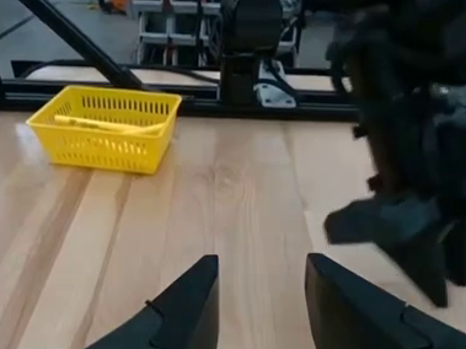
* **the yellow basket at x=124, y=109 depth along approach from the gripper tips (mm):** 425
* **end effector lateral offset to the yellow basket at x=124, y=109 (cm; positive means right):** -14.0
